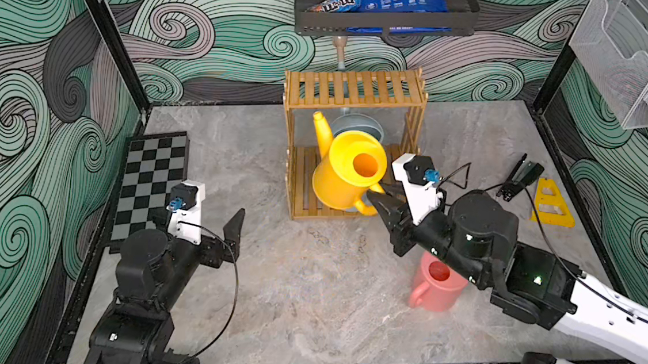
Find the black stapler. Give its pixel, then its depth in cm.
(528, 172), 105.0 cm
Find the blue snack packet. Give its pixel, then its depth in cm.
(435, 2), 94.2 cm
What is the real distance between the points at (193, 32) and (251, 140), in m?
0.322
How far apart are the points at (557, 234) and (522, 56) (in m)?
0.495
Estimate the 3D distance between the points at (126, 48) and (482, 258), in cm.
103.1
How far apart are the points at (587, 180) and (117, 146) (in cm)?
124.1
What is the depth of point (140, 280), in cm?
50.2
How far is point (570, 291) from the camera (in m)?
0.474
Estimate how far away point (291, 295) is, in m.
0.876
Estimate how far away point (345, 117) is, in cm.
90.1
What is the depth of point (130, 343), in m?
0.500
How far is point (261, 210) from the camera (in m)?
1.010
